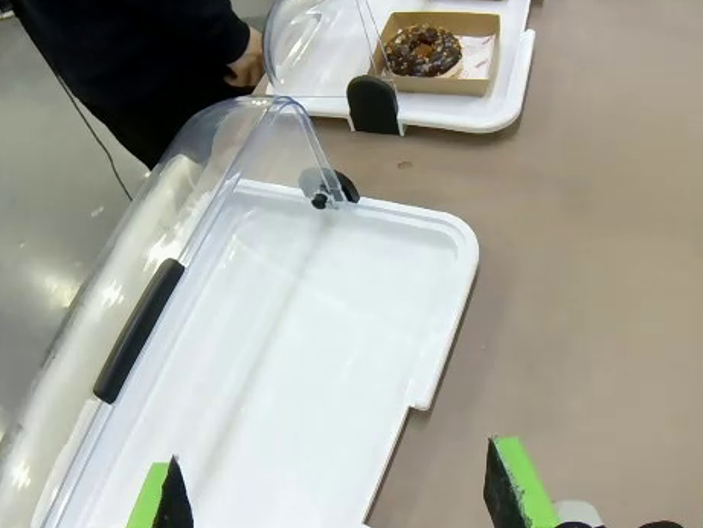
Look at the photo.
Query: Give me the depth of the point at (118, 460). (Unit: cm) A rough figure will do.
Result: I'd estimate 47 centimetres.
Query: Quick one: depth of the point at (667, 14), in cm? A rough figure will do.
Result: It's about 63 centimetres away.
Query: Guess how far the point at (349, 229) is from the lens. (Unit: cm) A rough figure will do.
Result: Close to 53 centimetres.
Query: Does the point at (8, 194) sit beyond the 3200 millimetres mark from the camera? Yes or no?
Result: no
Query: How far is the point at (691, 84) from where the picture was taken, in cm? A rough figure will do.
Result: Somewhere near 56 centimetres.
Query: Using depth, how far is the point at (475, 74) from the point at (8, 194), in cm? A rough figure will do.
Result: About 246 centimetres, straight-line.
